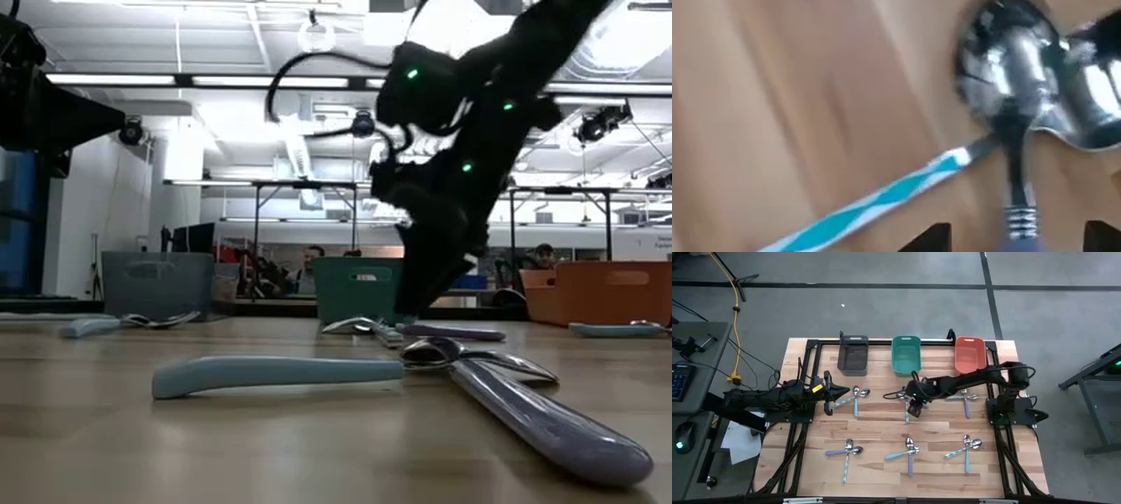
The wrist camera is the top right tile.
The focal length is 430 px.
How far is point <710, 166> located from the lilac-handled spoon at <1015, 235>? Answer in a sentence.
The real-world distance between point <710, 166> and the lilac-handled spoon at <1015, 235> is approximately 98 millimetres.
How far are the teal striped spoon at <817, 235> and point <1090, 43> from each other? Answer in a sentence.
The vector from the teal striped spoon at <817, 235> to point <1090, 43> has a length of 95 millimetres.
I'd like the distance from the camera to the teal striped spoon at <817, 235>. Answer in a sentence.
The teal striped spoon at <817, 235> has a depth from the camera of 127 millimetres.
